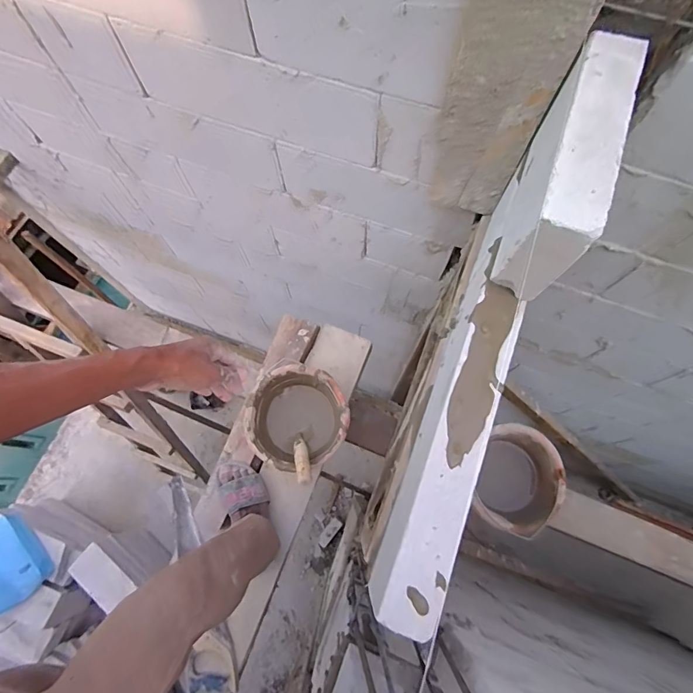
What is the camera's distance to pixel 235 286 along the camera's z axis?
220.6 centimetres

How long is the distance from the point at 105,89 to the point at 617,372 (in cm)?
175.1

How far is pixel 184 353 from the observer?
51.7cm

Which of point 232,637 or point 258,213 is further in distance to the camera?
point 258,213

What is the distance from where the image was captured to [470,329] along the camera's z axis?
2.191 ft

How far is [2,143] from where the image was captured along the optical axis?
1.591 m

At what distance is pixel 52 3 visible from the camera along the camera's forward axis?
896mm

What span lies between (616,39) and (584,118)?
0.149m

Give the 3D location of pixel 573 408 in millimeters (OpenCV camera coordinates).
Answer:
(1036, 282, 1944)

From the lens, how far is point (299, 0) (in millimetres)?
698

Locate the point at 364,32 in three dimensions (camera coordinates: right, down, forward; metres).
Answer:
(0.031, -0.526, 0.713)

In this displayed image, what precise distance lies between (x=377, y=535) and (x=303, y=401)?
603 mm

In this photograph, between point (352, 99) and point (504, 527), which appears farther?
point (504, 527)

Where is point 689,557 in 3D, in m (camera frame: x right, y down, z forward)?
(0.926, 0.570, 1.150)

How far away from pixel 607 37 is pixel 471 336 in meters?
0.444

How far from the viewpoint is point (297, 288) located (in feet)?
5.964

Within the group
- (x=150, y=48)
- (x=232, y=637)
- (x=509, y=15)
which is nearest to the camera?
(x=509, y=15)

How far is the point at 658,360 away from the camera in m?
1.279

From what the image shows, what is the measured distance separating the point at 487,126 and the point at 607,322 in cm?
74.8

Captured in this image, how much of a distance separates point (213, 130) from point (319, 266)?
0.598 meters

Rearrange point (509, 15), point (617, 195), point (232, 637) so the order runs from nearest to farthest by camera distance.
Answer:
1. point (509, 15)
2. point (617, 195)
3. point (232, 637)

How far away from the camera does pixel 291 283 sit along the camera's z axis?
180.3cm

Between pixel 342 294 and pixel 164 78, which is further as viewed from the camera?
pixel 342 294
